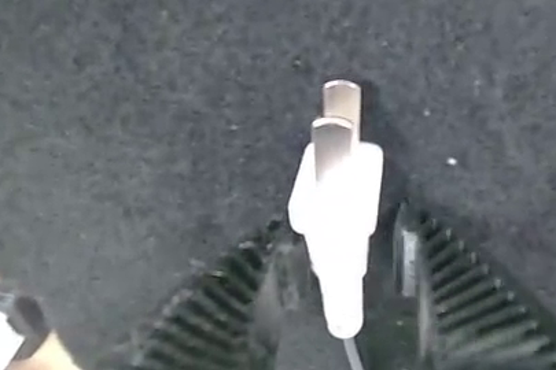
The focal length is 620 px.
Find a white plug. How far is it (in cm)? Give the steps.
Location: (334, 195)
Opposite edges: (288, 203), (377, 214)
Apparent size = √((377 - 288)² + (214 - 203)²) = 90 px
Real size ≈ 1.7 cm
Distance from the camera = focal length × real size / apparent size = 620 × 1.7 / 90 = 11.7 cm
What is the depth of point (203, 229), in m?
0.13
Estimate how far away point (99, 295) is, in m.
0.14
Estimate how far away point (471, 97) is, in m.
0.11
